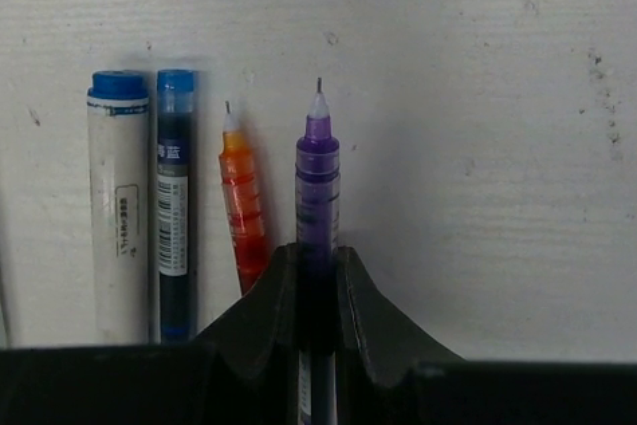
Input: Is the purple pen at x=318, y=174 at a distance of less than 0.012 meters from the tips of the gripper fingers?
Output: No
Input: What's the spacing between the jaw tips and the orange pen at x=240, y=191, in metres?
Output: 0.025
